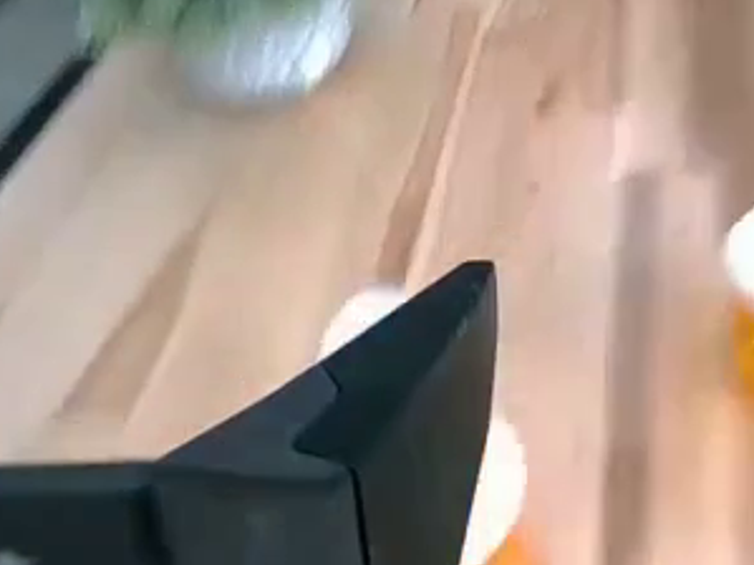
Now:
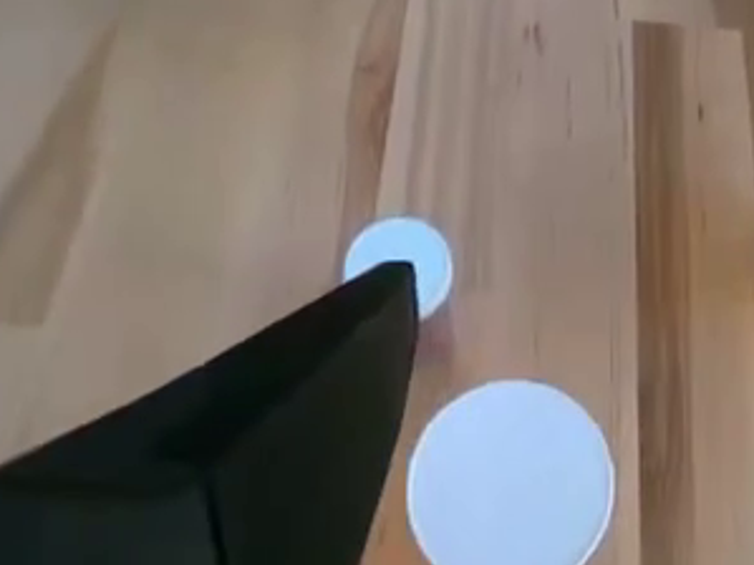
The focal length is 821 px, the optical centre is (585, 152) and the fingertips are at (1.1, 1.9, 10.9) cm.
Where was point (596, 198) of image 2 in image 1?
[576, 312]
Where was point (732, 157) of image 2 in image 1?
[699, 275]
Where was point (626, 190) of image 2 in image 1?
[603, 305]
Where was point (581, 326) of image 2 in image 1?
[553, 416]
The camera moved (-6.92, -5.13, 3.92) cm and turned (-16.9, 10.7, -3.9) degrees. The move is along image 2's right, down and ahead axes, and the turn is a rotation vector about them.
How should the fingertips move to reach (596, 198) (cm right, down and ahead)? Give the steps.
In image 1: (576, 312)
Lens distortion: small
Without the rotation = (576, 312) rotated by (16.9, -10.7, 3.9) degrees = (418, 61)
Parallax in x = 418 − 596 = -178 px
Pixels from centre = 418 − 585 = -167 px
Depth = (focal length × move right − pixels from centre × move ahead) ÷ parallax = (821 × (-6.92) − (-167) × 3.92) ÷ (-178) = (-5681.32 − (-654.64)) ÷ (-178) = -5026.68 ÷ (-178) = 28.2 cm
Right of the camera = (x − centre x) × depth ÷ focal length = (596 − 585) × 28.2 ÷ 821 = 0.4 cm
Down from the camera = (y − centre y) × depth ÷ focal length = (198 − 152) × 28.2 ÷ 821 = 1.6 cm
Offset = (right, down, depth) − fingertips = (0.4, 1.6, 28.2) − (1.1, 1.9, 10.9) = (-0.7, -0.3, 17.3) cm
Between the fingers? no
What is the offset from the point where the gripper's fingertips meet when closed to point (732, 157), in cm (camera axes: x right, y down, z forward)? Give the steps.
In image 1: (699, 275)
Lens distortion: small
Without the rotation = (699, 275) rotated by (16.9, -10.7, 3.9) degrees = (544, 33)
Parallax in x = 544 − 732 = -188 px
Pixels from centre = 544 − 585 = -41 px
Depth = (focal length × move right − pixels from centre × move ahead) ÷ parallax = (821 × (-6.92) − (-41) × 3.92) ÷ (-188) = (-5681.32 − (-160.72)) ÷ (-188) = -5520.6 ÷ (-188) = 29.4 cm
Right of the camera = (x − centre x) × depth ÷ focal length = (732 − 585) × 29.4 ÷ 821 = 5.3 cm
Down from the camera = (y − centre y) × depth ÷ focal length = (157 − 152) × 29.4 ÷ 821 = 0.2 cm
Offset = (right, down, depth) − fingertips = (5.3, 0.2, 29.4) − (1.1, 1.9, 10.9) = (4.2, -1.7, 18.5) cm
Between the fingers? no
